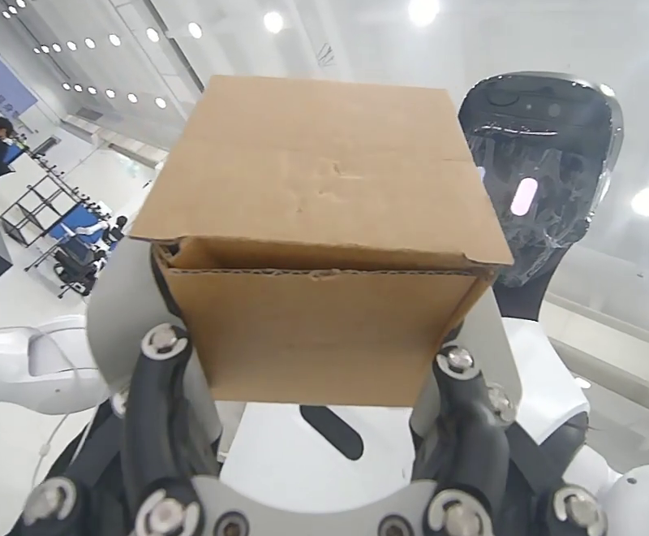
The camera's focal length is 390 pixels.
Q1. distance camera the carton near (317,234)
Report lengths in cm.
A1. Its depth is about 8.8 centimetres.

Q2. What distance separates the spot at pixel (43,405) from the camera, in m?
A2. 0.458 metres from the camera.

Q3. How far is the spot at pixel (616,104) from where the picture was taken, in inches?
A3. About 13.6 inches.

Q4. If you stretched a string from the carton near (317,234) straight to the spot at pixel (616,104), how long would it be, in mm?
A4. Looks like 397 millimetres.

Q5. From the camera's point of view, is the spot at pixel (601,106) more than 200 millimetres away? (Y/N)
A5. Y.

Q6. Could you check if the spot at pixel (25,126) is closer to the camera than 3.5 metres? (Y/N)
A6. N.

